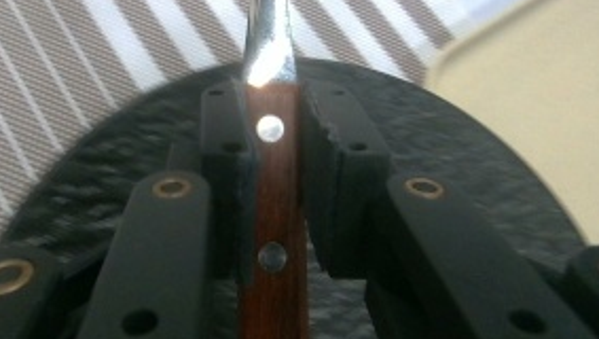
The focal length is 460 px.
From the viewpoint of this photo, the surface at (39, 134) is 15.7 cm away.
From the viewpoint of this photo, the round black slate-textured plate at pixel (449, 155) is 17.9 cm away.
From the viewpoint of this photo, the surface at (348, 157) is 8.5 cm away.
